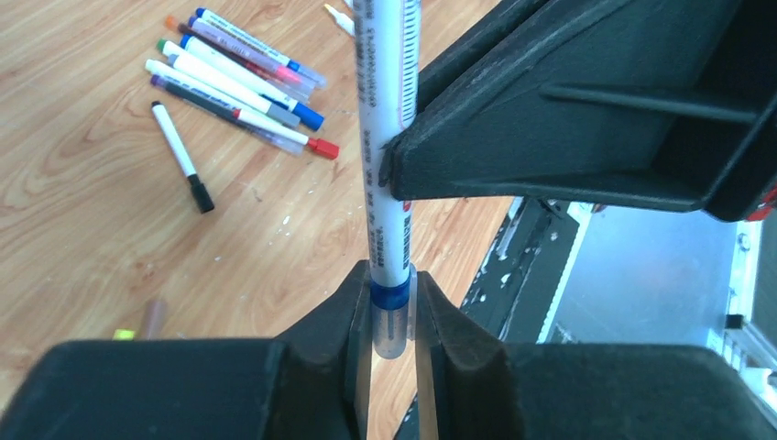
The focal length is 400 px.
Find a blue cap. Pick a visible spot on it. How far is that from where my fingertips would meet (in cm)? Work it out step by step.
Where the fingertips would meet: at (393, 273), depth ≈ 14.9 cm
Blue cap: at (311, 118), depth ≈ 39.6 cm
Forward = object depth - fingertip depth = 39.6 - 14.9 = 24.7 cm
Right of the fingertips ≈ -8.3 cm
Down from the fingertips ≈ -12.4 cm
Distance = sqrt(forward^2 + right^2 + down^2) = sqrt(24.7^2 + (-8.3)^2 + (-12.4)^2) = 28.9 cm
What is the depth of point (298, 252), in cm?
37.7
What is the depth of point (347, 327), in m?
0.087
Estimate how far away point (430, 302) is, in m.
0.104
